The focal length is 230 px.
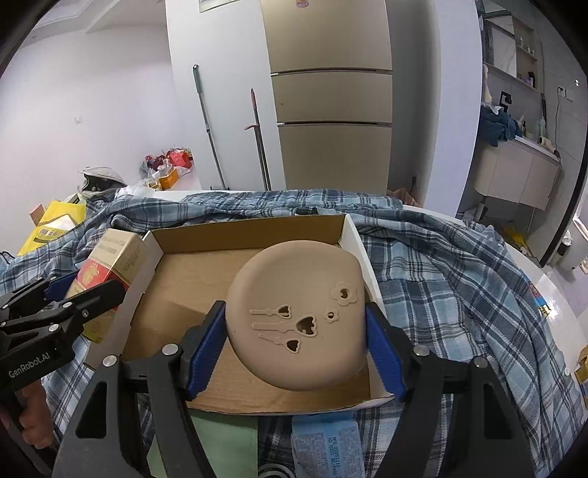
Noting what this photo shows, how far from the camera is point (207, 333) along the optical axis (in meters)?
0.087

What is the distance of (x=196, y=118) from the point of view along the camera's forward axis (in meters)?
1.425

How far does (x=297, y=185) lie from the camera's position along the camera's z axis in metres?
1.130

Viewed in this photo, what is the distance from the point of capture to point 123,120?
5.989ft

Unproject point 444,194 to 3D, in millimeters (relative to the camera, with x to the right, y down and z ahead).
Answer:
(838, -283, 1021)

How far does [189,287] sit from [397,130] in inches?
57.67

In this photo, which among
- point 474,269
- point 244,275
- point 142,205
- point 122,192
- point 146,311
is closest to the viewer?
point 244,275

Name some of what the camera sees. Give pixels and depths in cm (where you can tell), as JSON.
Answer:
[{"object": "blue-labelled packet", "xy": [323, 441]}, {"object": "box", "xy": [183, 279], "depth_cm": 22.9}]

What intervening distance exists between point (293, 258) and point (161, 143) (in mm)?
3312

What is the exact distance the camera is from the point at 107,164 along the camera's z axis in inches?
71.51

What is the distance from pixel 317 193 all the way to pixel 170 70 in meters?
3.468

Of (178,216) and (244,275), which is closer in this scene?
(244,275)

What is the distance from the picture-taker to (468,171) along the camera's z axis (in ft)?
2.917

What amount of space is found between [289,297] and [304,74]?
98.3 centimetres

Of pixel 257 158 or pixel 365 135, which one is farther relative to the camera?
pixel 257 158

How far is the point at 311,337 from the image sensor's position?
0.325 ft

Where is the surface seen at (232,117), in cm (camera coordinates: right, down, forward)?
(-43.1, -91.8, 138.8)

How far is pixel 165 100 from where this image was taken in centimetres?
226.2
